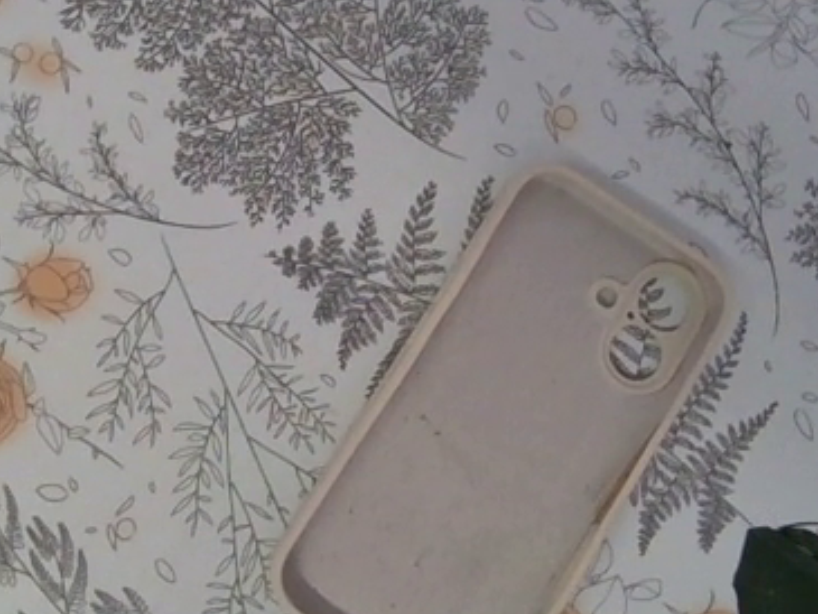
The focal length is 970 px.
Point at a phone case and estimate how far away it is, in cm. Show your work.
Location: (440, 545)
Edges: (393, 368), (612, 508)
Span in the image = √((612 - 393)² + (508 - 368)²) = 260 px
Real span ≈ 7.6 cm
Depth = focal length × real span / span in the image = 970 × 7.6 / 260 = 28.4 cm
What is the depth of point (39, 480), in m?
0.28
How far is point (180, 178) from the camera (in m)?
0.29
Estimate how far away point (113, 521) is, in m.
0.28
